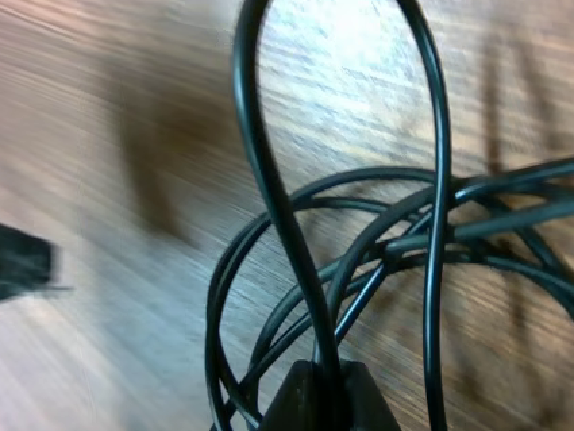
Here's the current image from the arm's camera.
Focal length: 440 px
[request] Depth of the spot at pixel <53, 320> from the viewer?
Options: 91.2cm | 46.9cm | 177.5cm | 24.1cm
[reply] 24.1cm
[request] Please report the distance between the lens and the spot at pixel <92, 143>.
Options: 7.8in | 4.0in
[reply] 7.8in
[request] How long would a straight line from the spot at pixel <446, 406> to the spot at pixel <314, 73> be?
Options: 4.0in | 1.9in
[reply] 4.0in
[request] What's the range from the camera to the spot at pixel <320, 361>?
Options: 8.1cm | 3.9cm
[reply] 8.1cm
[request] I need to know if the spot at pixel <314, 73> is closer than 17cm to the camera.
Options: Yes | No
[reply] Yes
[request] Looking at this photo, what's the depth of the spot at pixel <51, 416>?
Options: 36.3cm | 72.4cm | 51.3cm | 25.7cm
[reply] 25.7cm
